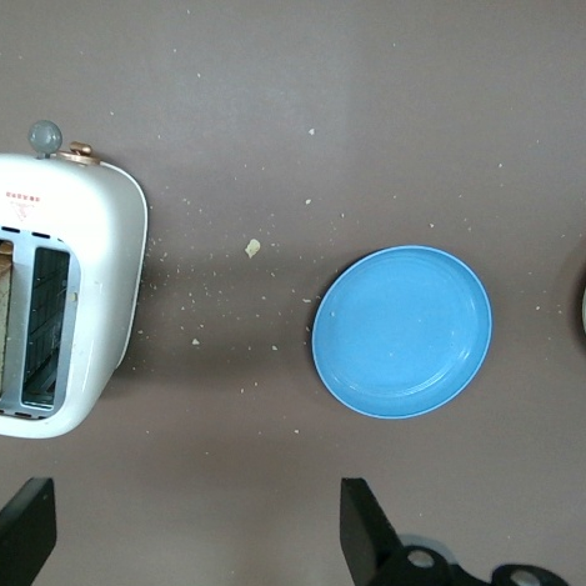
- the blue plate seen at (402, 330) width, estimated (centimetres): 19.6
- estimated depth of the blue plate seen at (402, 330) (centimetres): 54.4
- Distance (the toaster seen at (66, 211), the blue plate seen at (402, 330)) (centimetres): 38.2
